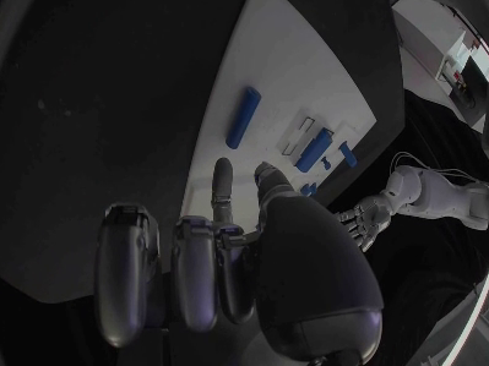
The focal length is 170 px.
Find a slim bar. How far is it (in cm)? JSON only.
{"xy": [244, 116], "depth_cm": 13.6}
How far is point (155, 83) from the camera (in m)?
0.095
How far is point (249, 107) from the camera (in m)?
0.130
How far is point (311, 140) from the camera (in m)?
0.212
